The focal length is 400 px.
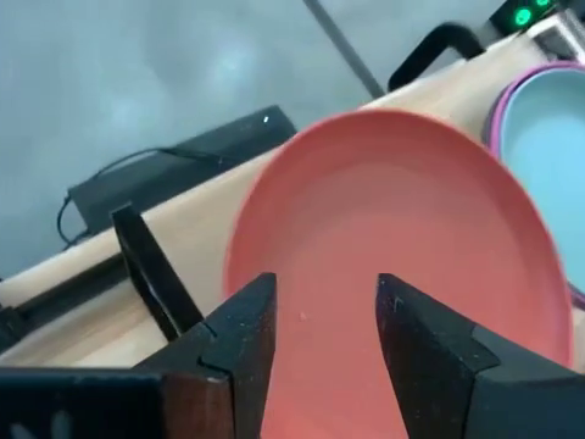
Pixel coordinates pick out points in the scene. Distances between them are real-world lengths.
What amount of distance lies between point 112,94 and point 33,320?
1068 mm

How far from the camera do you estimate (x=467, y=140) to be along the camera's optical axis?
0.228 metres

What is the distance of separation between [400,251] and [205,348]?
0.191 meters

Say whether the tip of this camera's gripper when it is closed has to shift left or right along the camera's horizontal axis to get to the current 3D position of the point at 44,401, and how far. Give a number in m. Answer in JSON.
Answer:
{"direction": "left", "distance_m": 0.033}

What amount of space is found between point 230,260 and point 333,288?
0.070 metres

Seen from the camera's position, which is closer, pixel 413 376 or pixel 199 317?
pixel 413 376

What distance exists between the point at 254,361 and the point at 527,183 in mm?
290

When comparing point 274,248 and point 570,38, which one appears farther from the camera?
point 570,38

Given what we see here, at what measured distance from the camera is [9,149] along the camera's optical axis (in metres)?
1.051

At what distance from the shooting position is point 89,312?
1.044 feet

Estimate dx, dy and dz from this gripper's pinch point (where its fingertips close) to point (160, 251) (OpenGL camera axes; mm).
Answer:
(-73, 5, -74)

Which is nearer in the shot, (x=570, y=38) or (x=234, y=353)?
(x=234, y=353)

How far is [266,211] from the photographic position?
0.676 feet

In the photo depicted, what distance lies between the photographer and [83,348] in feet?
1.019

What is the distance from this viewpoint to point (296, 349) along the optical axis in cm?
21.2

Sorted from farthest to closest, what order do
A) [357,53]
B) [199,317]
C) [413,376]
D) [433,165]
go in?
1. [357,53]
2. [433,165]
3. [199,317]
4. [413,376]

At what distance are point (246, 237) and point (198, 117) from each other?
3.772 ft

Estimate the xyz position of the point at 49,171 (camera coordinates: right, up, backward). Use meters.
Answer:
(-0.656, 0.130, -1.063)

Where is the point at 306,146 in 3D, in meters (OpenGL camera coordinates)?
(0.007, 0.039, -0.211)

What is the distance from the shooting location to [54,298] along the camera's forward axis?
11.93 inches

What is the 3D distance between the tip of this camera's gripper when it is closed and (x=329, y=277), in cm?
11.7

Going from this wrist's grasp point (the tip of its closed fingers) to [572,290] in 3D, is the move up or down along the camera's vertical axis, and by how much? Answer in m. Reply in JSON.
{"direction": "down", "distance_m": 0.025}

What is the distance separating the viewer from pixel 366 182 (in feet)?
0.766

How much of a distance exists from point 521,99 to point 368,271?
186mm

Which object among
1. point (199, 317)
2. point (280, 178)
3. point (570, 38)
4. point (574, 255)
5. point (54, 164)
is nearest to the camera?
point (199, 317)

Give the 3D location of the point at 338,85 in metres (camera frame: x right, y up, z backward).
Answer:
(0.172, 0.503, -1.489)

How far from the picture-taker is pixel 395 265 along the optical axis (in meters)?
0.236
